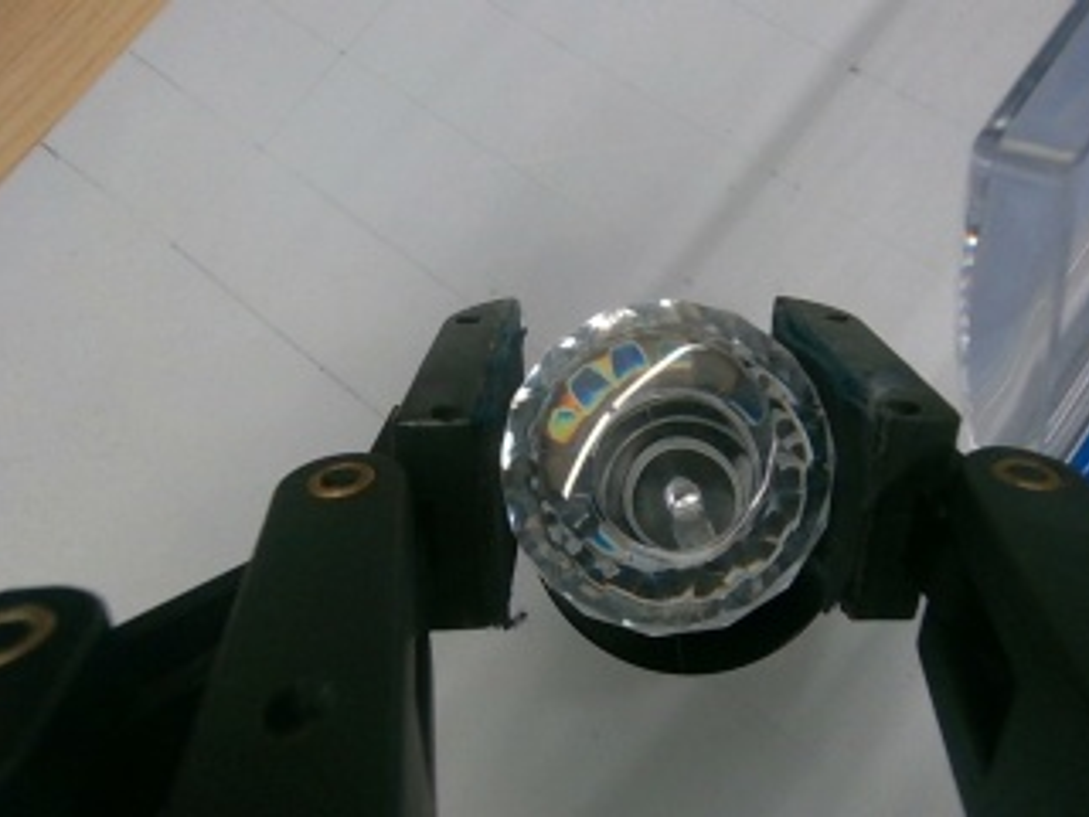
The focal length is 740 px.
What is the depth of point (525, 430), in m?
0.089
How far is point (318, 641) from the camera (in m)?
0.057
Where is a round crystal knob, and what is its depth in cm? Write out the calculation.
Pixel: (665, 437)
Edge pixels: (509, 500), (829, 436)
Apparent size = sqrt((829 - 509)^2 + (500 - 436)^2) = 326 px
Real size: about 3.9 cm
Distance = focal length * real size / apparent size = 740 * 3.9 / 326 = 8.9 cm
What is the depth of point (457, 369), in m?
0.092
